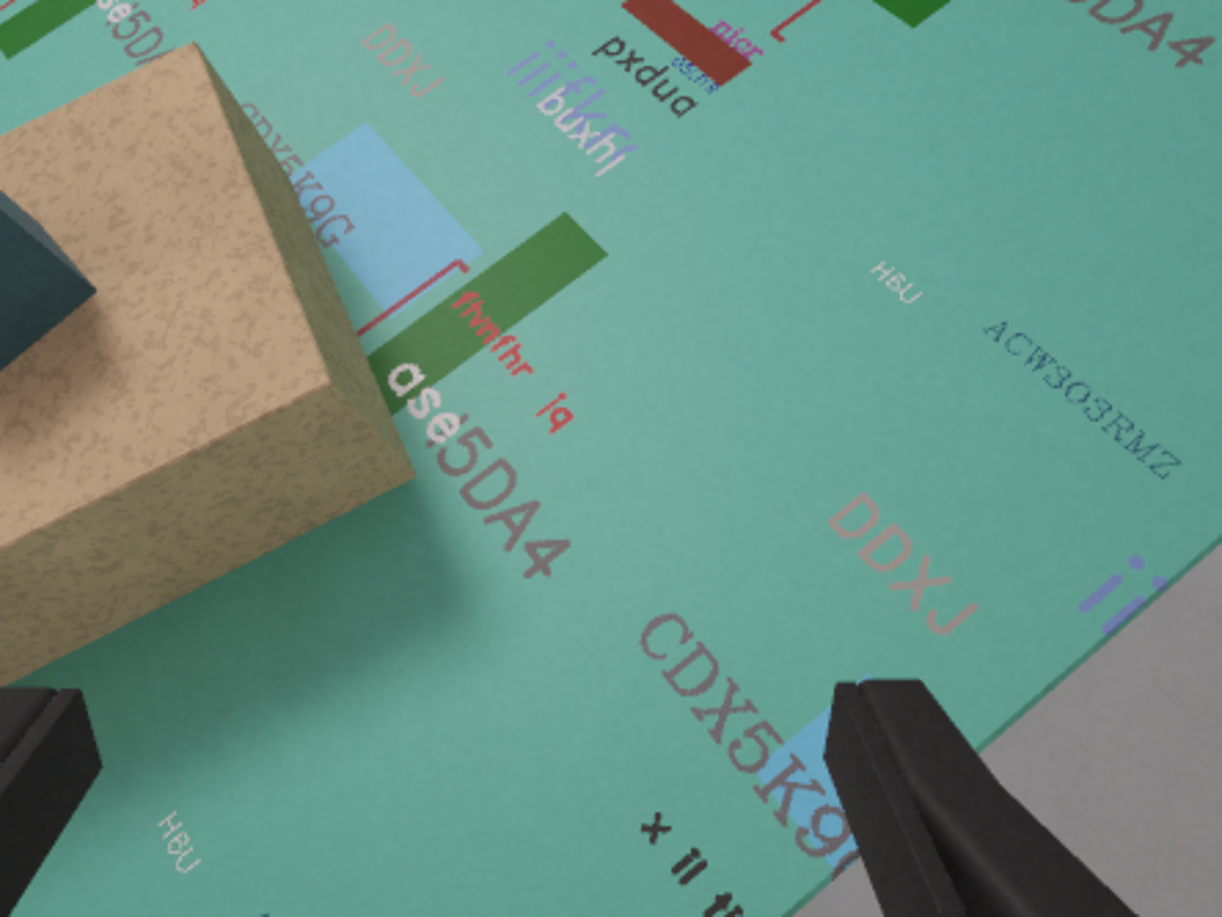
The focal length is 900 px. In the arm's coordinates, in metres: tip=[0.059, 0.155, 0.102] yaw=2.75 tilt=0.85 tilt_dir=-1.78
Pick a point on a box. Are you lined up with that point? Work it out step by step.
Box: pixel (94, 417)
Going straight down, the gripper lands at: (642, 796)
Offset right in the image ~ -0.154 m
Offset up in the image ~ 0.107 m
Image right, in the arm's axes = (cos(yaw), sin(yaw)) = (cos(2.75), sin(2.75)) = (-0.924, 0.382)
Image up, in the arm's axes = (-sin(yaw), cos(yaw)) = (-0.382, -0.924)
Move = offset right * image right + offset up * image up = -0.154 * (-0.924, 0.382) + 0.107 * (-0.382, -0.924) = (0.101, -0.158) m
Target = tip + move = (0.059, 0.155) + (0.101, -0.158) = (0.160, -0.003) m
Distance to move = sqrt(0.101**2 + (-0.158)**2) = 0.188 m
Lined up (within 0.02 m)? 0.188 >= 0.02, so no
